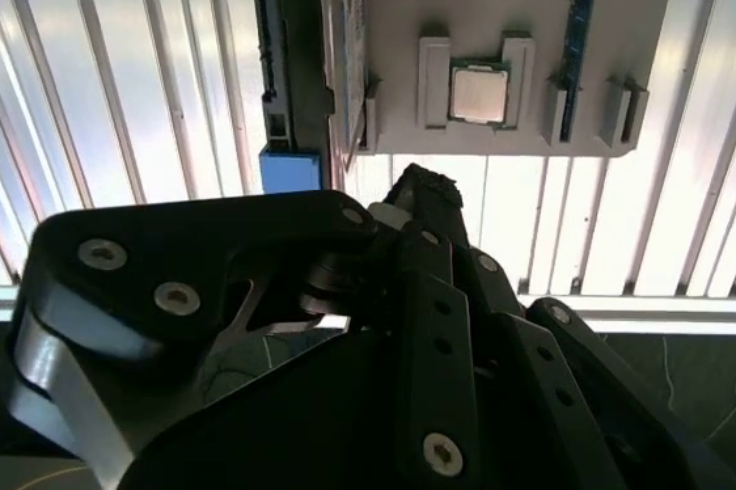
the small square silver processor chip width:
0.031 m
